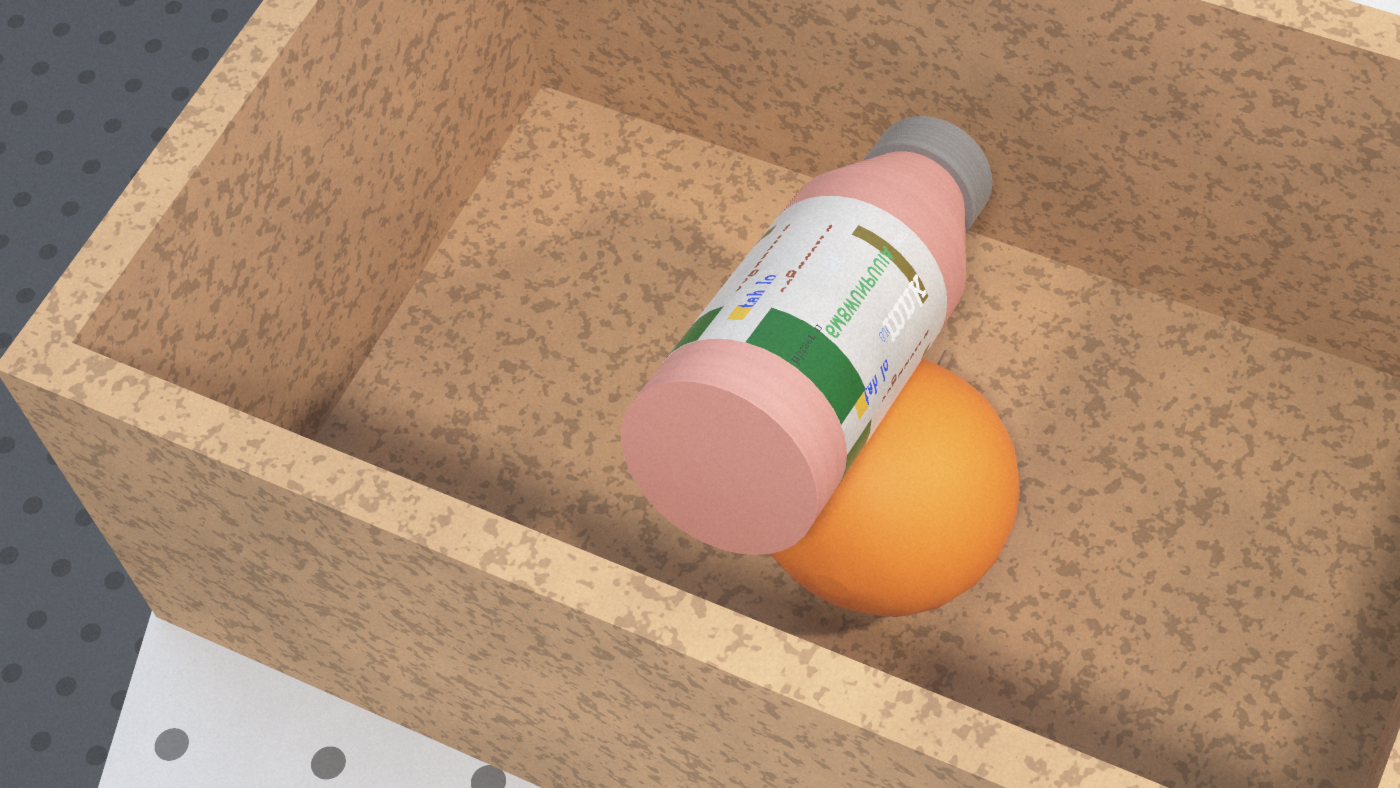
**Question:** Could a parallel gripper set to 8.4 cm close around the bottle? Write 1 for yes and 0 for no.
**Answer:** 1

